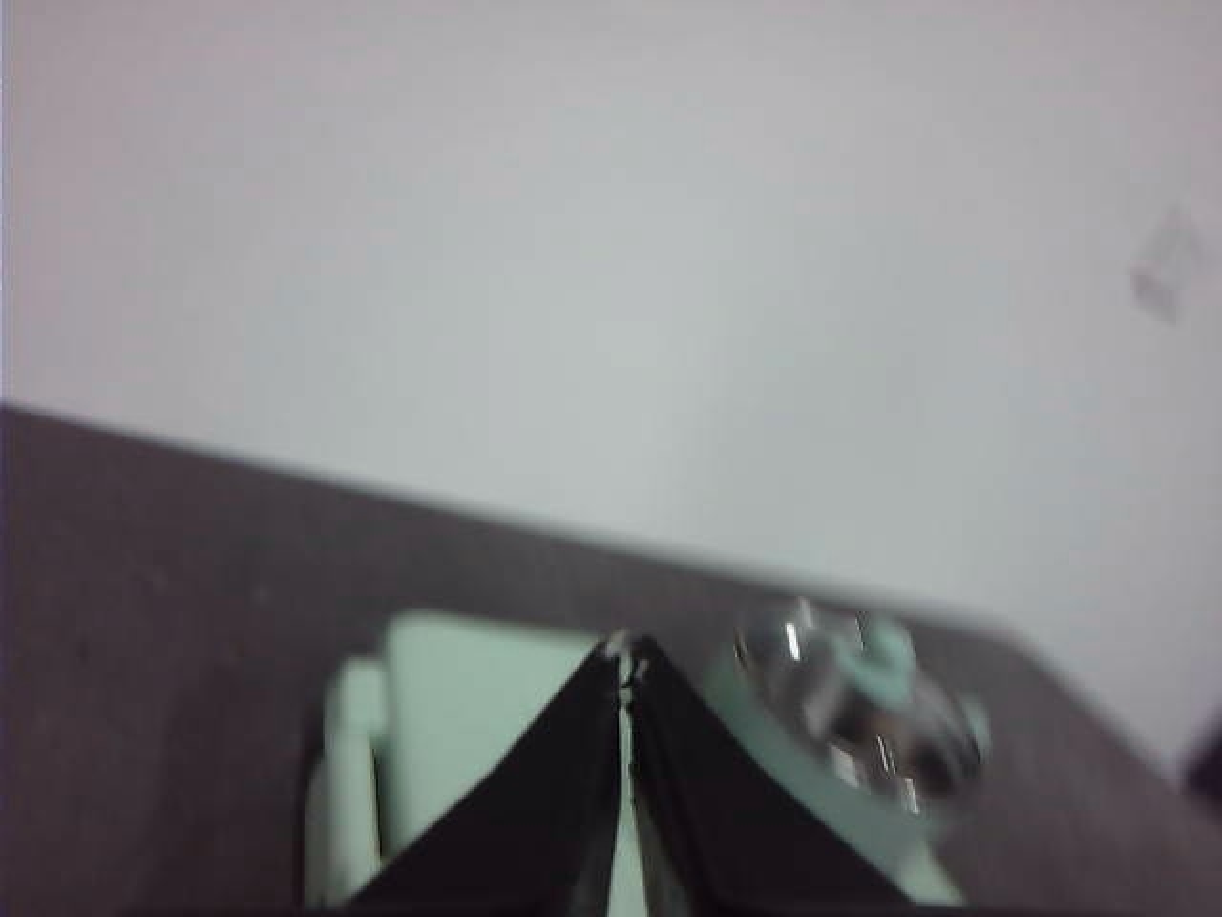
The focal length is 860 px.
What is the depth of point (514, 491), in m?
0.850
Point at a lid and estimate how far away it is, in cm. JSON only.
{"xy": [860, 709], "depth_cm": 49.9}
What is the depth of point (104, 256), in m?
0.643
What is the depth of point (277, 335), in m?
0.708
